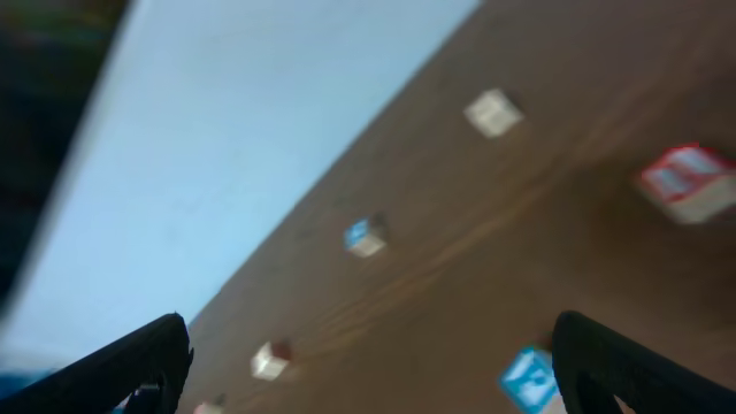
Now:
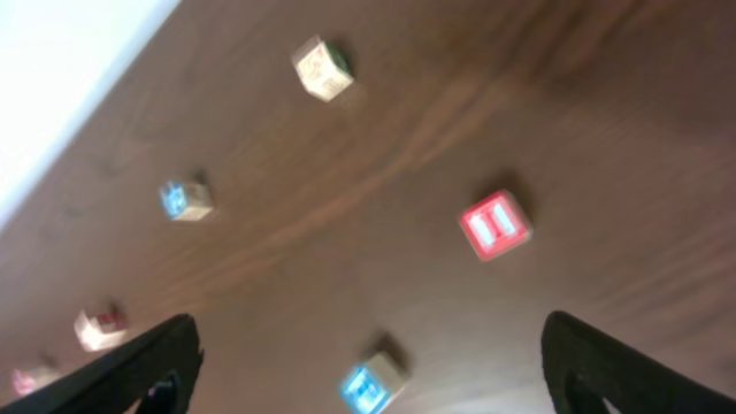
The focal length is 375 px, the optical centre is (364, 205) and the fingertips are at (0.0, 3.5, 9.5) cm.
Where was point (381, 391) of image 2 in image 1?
[551, 374]
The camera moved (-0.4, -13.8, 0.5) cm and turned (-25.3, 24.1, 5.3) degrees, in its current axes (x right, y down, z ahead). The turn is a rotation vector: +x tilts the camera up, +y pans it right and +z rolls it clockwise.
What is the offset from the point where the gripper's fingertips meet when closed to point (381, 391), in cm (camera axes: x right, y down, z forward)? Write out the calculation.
Same point in image 1: (551, 374)
Lens distortion: small
Without the rotation = (551, 374) rotated by (25.3, -24.1, -5.3) degrees = (376, 181)
Shift in y = 181 - 391 = -210 px
Pixels from centre = 181 - 205 = -24 px
Depth = (focal length × move down - pixels from centre × move ahead) / shift = (375 × (-13.8) - (-24) × 0.5) / (-210) = (-5175 - (-12)) / (-210) = -5163 / (-210) = 24.6 cm
Right of the camera = (x - centre x) × depth / focal length = (381 - 364) × 24.6 / 375 = 1.1 cm
Down from the camera = (y - centre y) × depth / focal length = (391 - 205) × 24.6 / 375 = 12.2 cm
Offset = (right, down, depth) - fingertips = (1.1, 12.2, 24.6) - (0.0, 3.5, 9.5) = (1.1, 8.7, 15.1) cm
Between the fingers? no
